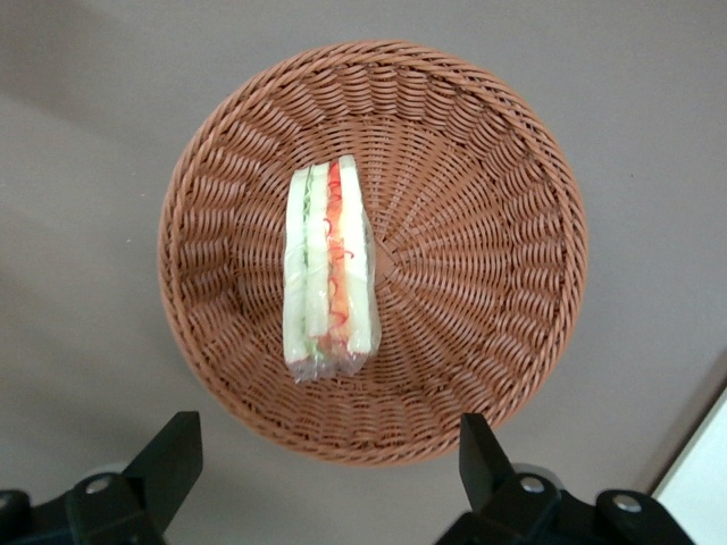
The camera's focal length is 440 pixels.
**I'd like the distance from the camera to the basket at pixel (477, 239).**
About 334 millimetres.

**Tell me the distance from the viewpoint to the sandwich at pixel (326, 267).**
About 255 millimetres from the camera.

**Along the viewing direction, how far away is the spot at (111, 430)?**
Approximately 376 millimetres.

